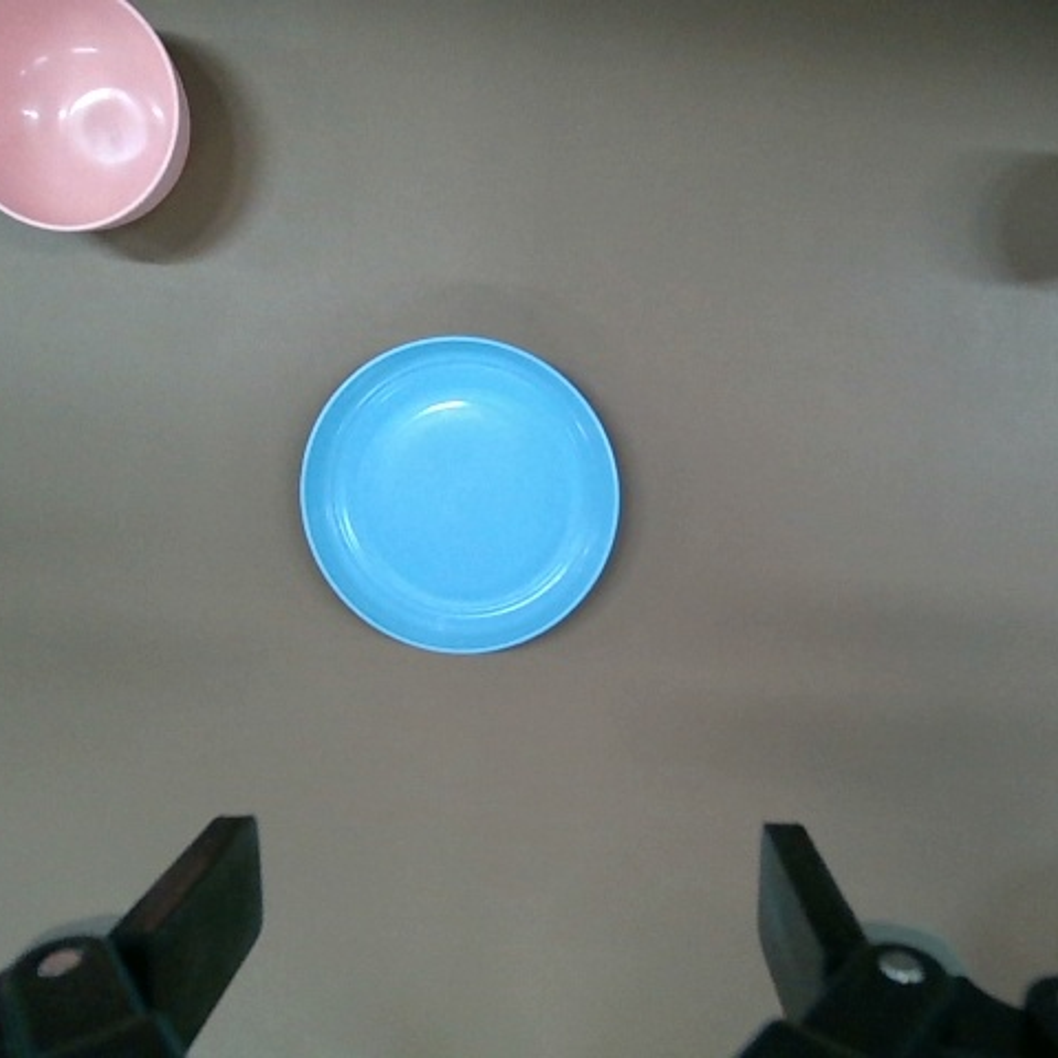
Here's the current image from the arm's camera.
Query: Is the breadth of the blue plate at 457,492 smaller than 50cm? Yes or no?
Result: yes
Query: Estimate the real-world distance between the blue plate at 457,492 and the pink bowl at 60,113. Use cm. Just the number.
Result: 32.9
Query: How much distance separates the camera from the pink bowl at 60,113? Use cm. Just the number.
Result: 50.9
Query: How far from the camera would you say the blue plate at 457,492 is? Use cm. Just the number.
Result: 54.8
